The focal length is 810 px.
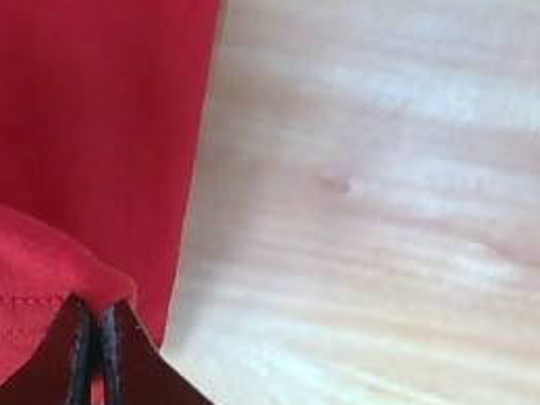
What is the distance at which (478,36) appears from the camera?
0.782 ft

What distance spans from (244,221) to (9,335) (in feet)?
0.35

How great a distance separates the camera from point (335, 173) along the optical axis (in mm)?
252

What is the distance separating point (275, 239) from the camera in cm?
26.0

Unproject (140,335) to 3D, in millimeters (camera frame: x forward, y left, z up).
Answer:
(121, 20, -20)

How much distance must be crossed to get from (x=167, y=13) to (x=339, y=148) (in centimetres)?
6.5

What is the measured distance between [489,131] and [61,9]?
0.13 metres

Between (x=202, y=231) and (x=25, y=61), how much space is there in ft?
0.25

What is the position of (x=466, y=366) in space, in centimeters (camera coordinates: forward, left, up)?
(27.3, -6.1, -5.2)

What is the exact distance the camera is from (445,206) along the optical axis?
255 mm

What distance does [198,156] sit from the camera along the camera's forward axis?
251 mm

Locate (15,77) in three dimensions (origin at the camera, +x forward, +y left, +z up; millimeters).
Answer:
(236, 77, 38)

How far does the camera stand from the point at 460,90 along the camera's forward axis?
24.3 cm

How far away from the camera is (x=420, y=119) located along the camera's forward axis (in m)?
0.25

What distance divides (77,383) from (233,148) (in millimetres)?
156

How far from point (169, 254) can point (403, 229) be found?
72mm

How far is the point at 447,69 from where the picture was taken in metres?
0.24

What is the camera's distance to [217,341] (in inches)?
10.72
